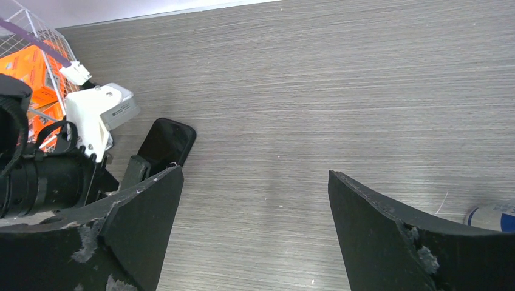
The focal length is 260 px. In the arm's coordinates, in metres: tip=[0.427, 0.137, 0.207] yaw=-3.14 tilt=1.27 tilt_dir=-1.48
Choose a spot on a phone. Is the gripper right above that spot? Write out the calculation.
Phone: at (165, 148)
Spot straight below the gripper: (297, 215)
Offset right in the image ≈ -0.188 m
Offset up in the image ≈ 0.097 m
Image right, in the arm's axes = (cos(yaw), sin(yaw)) = (cos(-3.14), sin(-3.14)) = (-1.000, -0.002)
Image up, in the arm's axes = (-sin(yaw), cos(yaw)) = (0.002, -1.000)
Move = offset right × image right + offset up × image up = -0.188 × (-1.000, -0.002) + 0.097 × (0.002, -1.000) = (0.188, -0.097) m
Target = tip + move = (0.427, 0.137) + (0.188, -0.097) = (0.615, 0.040) m
Length of the move = √(0.188² + (-0.097)²) = 0.212 m
Lined up (within 0.02 m)? 0.212 ≥ 0.02, so no
